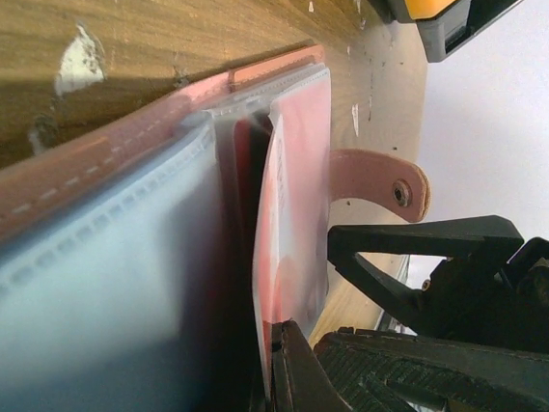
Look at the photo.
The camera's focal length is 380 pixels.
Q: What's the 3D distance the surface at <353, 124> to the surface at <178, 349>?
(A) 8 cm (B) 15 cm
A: B
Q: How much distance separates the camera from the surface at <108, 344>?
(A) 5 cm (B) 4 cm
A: A
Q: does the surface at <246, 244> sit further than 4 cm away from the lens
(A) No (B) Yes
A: B
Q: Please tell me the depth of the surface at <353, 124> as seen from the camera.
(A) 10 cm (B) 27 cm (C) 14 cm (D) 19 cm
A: D
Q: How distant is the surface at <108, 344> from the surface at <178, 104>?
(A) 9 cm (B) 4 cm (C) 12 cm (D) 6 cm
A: B
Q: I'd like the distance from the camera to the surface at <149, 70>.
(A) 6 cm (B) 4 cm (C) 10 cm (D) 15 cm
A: A
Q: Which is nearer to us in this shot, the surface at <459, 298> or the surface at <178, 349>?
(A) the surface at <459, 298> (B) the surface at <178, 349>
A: B
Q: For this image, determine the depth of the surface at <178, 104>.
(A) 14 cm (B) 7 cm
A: B
